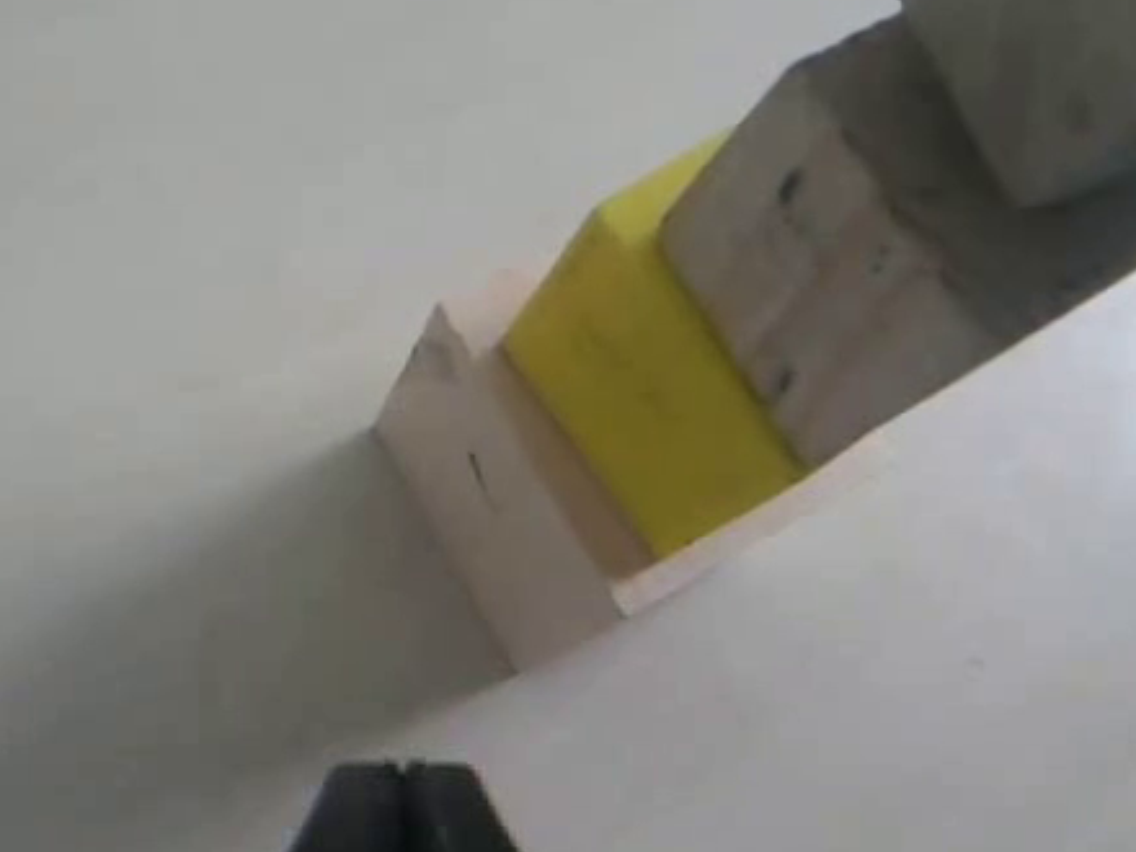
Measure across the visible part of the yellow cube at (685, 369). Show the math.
Real size ≈ 5.9 cm
Opposite edges: (593, 214), (761, 498)
Size in the image = √((761 - 593)² + (498 - 214)²) = 330 px
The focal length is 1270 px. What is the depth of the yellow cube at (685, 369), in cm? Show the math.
Distance from the camera = focal length · real size / size in the image = 1270 · 5.9 / 330 = 22.7 cm
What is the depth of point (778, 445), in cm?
21.6
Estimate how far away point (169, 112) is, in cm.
36.7
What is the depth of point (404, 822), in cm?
10.2
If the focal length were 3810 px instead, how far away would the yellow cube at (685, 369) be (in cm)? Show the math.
Distance from the camera = focal length · real size / size in the image = 3810 · 5.9 / 330 = 68.1 cm
